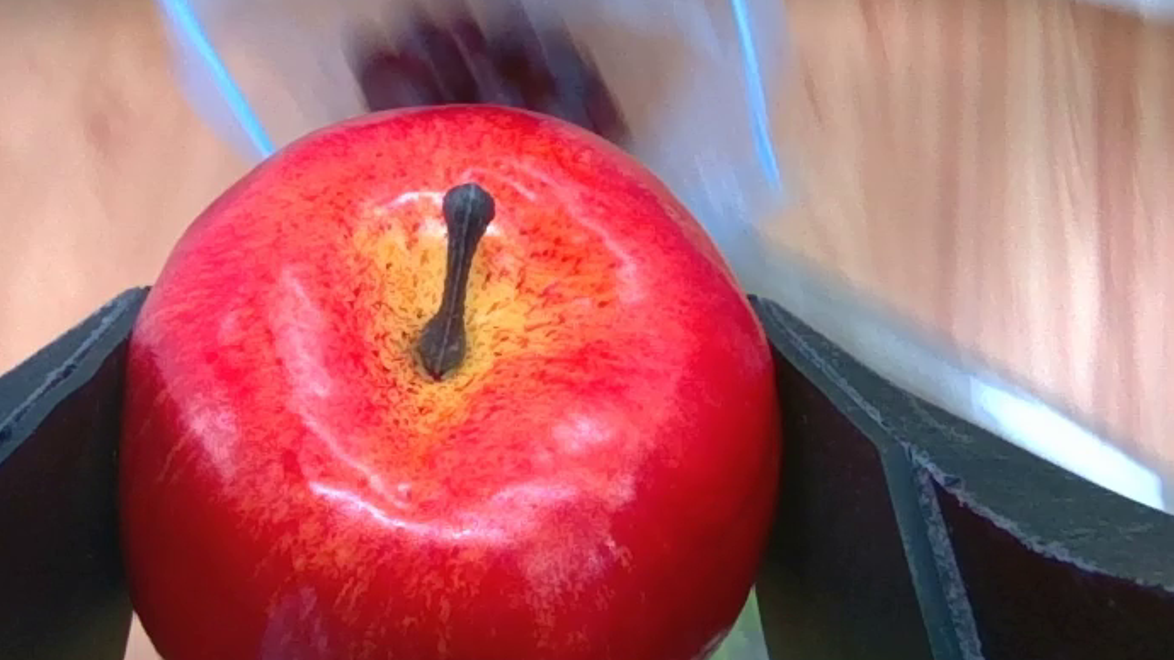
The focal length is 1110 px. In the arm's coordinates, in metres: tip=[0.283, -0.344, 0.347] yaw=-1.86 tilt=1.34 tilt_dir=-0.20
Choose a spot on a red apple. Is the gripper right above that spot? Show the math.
Red apple: at (453, 439)
Going straight down, the gripper lands at: (455, 333)
Gap right in the image ≈ 0.013 m
Gap up in the image ≈ -0.023 m
Image right, in the arm's axes = (cos(yaw), sin(yaw)) = (cos(-1.86), sin(-1.86)) = (-0.285, -0.958)
Image up, in the arm's axes = (-sin(yaw), cos(yaw)) = (0.958, -0.285)
Move = gap right × image right + gap up × image up = 0.013 × (-0.285, -0.958) + (-0.023) × (0.958, -0.285) = (-0.026, -0.006) m
Goal = tip + move = (0.283, -0.344) + (-0.026, -0.006) = (0.257, -0.350) m
Length of the move = √((-0.026)² + (-0.006)²) = 0.027 m
Lined up (within 0.02 m)? 0.027 ≥ 0.02, so no
